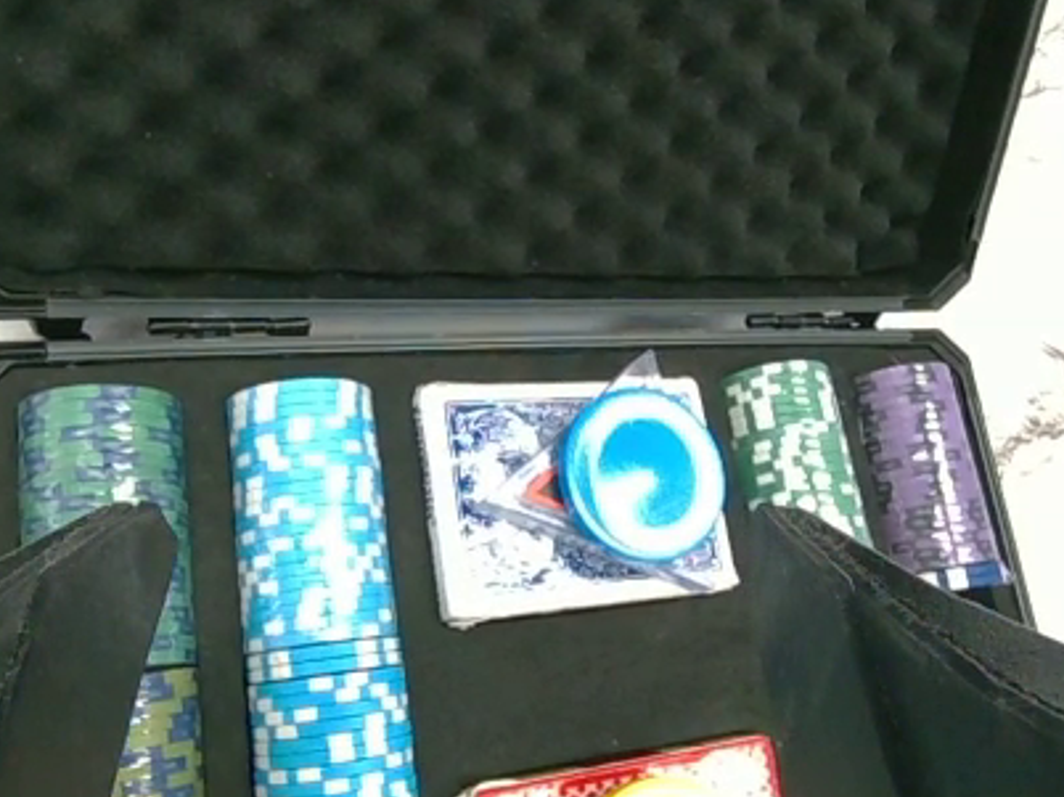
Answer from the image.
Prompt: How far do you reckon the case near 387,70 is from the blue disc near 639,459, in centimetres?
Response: I get 13.1 cm.

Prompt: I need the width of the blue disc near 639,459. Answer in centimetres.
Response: I'd put it at 4.9 cm.

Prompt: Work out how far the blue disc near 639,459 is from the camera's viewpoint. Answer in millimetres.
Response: Depth: 290 mm.

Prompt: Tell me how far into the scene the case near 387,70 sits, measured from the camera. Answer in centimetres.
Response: Roughly 29.4 cm from the viewpoint.

